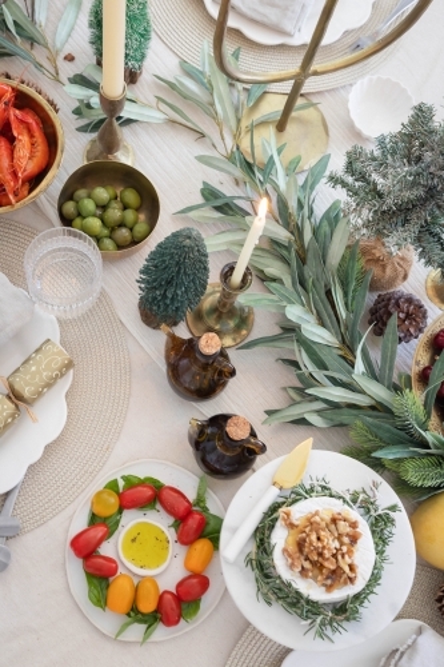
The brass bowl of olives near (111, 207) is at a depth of 1.35 m.
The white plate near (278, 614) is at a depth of 1.22 m.
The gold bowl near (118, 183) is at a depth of 1.38 m.
